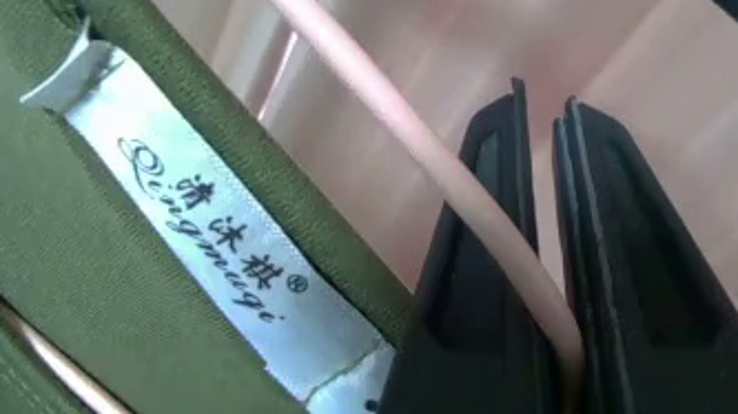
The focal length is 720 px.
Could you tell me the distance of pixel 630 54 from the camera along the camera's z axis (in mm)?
529

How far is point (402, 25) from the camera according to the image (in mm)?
614

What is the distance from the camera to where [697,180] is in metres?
0.57

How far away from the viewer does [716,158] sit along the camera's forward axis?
0.55 m

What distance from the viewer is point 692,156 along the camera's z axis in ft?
1.83

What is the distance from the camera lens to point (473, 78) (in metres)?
0.61

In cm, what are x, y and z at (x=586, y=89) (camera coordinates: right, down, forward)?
(18.1, -9.7, 56.8)

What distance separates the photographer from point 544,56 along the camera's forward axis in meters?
0.57

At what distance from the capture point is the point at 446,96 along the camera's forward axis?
643 millimetres

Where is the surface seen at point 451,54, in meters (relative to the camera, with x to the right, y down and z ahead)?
(0.072, -0.132, 0.608)

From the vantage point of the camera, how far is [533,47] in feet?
1.86
